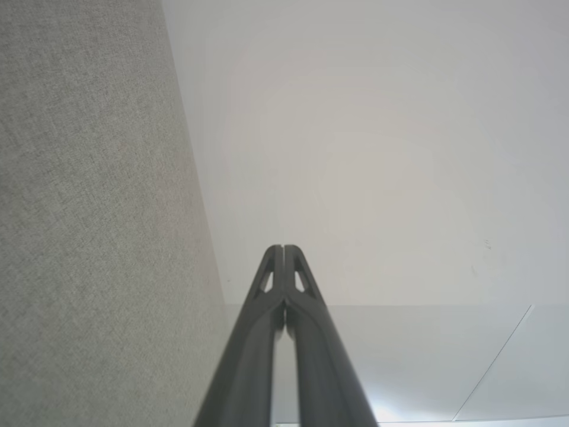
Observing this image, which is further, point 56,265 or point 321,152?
point 321,152

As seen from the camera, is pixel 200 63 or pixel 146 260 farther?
pixel 200 63

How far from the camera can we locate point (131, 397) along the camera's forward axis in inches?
9.18

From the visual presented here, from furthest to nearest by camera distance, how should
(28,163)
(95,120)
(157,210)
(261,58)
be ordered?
1. (261,58)
2. (157,210)
3. (95,120)
4. (28,163)

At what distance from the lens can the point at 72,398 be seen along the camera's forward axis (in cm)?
17.5

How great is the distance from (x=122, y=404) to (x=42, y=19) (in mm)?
264

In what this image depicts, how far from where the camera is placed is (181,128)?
0.353 m

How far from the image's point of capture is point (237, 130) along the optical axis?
403 mm

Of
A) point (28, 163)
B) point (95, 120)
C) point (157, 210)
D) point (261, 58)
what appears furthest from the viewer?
point (261, 58)

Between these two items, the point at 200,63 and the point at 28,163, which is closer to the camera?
the point at 28,163

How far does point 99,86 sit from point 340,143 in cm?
29.8

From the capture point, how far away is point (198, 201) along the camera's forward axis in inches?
16.58

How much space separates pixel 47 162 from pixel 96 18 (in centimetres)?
11.5

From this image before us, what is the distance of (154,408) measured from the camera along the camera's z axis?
27.1 cm

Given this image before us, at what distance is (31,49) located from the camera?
14.5 centimetres

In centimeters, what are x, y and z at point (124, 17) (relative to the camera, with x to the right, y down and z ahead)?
(-13.1, -16.1, 22.9)

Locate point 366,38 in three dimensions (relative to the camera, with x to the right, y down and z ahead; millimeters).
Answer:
(107, -230, 369)

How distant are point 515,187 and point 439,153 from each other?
134 mm

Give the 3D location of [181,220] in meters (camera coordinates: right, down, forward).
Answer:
(-0.118, 0.008, 0.335)

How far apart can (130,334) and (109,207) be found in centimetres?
10.2

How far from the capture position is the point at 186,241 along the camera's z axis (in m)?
0.355

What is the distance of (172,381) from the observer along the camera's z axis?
1.006 feet

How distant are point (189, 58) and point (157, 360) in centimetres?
34.0
